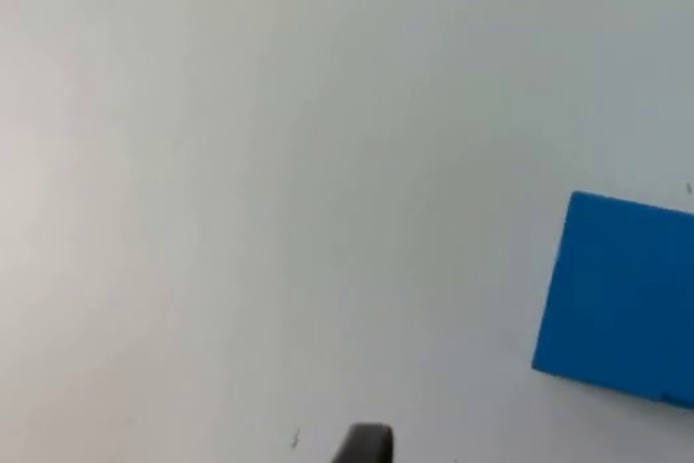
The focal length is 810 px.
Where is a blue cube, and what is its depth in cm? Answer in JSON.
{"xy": [653, 289], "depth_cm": 21.8}
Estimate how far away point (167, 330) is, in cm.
29.1
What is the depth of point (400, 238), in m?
0.284
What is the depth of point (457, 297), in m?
0.277
